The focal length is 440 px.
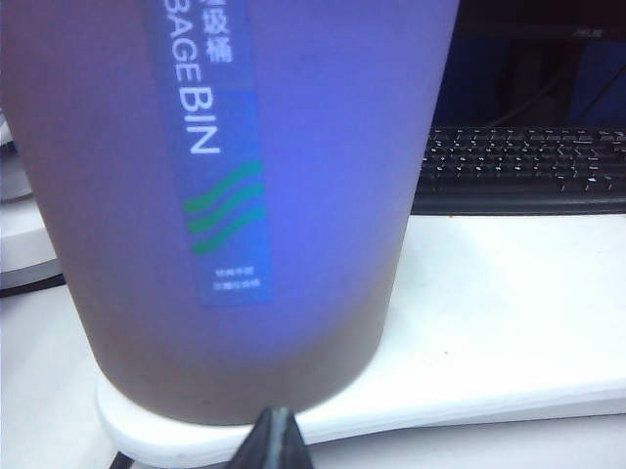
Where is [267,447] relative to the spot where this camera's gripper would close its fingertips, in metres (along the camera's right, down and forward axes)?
(-0.001, 0.001, -0.013)

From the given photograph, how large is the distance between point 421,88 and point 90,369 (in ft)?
0.881

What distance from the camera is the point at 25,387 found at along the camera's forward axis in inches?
10.86

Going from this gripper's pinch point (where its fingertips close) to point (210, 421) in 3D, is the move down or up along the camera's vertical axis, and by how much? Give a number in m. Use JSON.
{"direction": "down", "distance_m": 0.043}

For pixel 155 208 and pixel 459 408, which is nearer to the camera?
pixel 155 208

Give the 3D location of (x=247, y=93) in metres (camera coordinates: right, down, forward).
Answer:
(-0.019, -0.037, 0.116)

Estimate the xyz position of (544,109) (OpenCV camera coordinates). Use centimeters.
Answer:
(26.3, -14.9, 52.7)

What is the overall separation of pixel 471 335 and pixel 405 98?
0.152 metres

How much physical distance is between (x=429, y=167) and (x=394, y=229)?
241 mm

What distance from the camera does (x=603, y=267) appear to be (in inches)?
12.01

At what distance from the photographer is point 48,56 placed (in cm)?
11.8

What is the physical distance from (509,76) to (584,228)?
247mm

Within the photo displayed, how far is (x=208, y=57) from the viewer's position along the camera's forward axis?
11.1 cm

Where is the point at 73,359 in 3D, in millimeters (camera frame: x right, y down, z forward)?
(-164, 82, 296)

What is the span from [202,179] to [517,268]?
241mm

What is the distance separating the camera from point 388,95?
13.3cm

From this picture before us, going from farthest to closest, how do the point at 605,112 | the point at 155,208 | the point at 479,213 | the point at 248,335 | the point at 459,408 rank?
1. the point at 605,112
2. the point at 479,213
3. the point at 459,408
4. the point at 248,335
5. the point at 155,208

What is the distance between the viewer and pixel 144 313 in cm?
16.6

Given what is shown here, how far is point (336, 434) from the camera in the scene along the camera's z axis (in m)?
0.203

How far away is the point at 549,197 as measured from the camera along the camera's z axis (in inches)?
15.02

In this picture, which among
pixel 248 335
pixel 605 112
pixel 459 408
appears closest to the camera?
pixel 248 335

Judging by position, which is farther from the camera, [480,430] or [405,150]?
[480,430]

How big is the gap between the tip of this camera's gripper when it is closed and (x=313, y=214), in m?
0.066

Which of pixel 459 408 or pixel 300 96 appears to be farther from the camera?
pixel 459 408

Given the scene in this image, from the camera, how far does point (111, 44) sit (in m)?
0.113

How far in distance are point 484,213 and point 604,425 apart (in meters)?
0.174

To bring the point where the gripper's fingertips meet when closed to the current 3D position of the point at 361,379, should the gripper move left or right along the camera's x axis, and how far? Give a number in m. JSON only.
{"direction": "right", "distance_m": 0.028}
